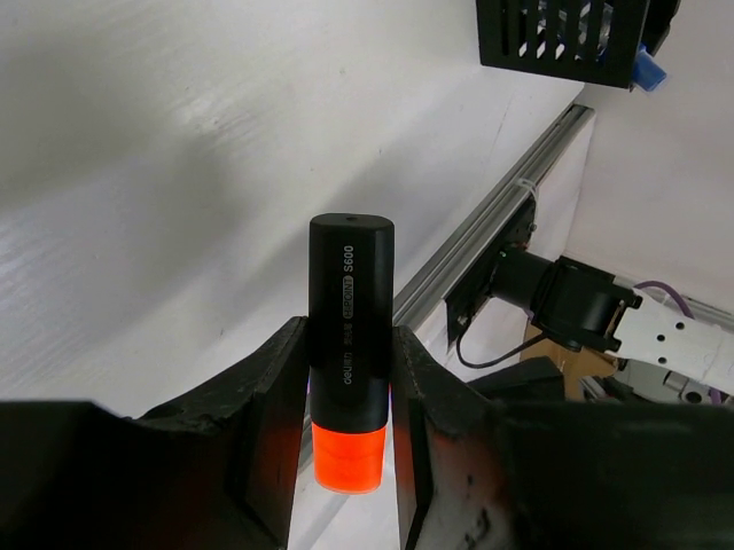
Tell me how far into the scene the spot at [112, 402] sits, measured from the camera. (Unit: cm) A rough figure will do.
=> about 20cm
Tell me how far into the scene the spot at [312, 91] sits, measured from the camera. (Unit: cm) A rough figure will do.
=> about 22cm
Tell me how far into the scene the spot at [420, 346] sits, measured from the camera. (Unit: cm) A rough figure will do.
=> about 12cm
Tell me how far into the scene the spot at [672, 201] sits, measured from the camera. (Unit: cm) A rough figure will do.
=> about 65cm
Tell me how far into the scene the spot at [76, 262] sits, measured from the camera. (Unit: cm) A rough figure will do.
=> about 17cm
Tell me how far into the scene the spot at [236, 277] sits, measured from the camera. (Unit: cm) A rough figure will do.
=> about 23cm
